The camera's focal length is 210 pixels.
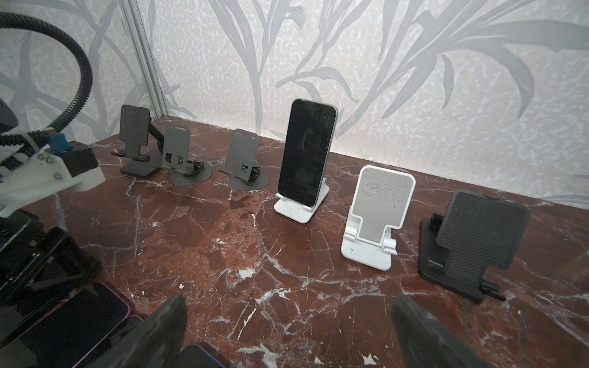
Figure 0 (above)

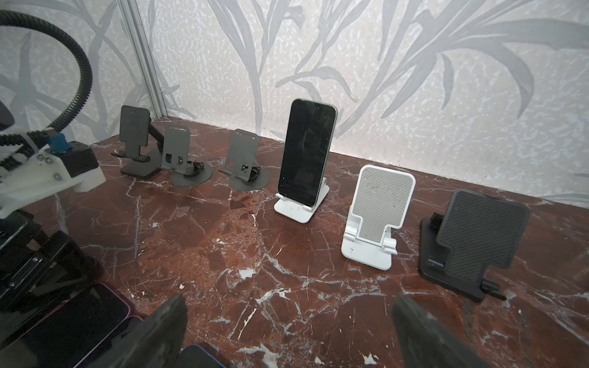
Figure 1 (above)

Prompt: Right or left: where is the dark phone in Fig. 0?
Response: left

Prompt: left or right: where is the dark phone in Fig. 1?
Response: left

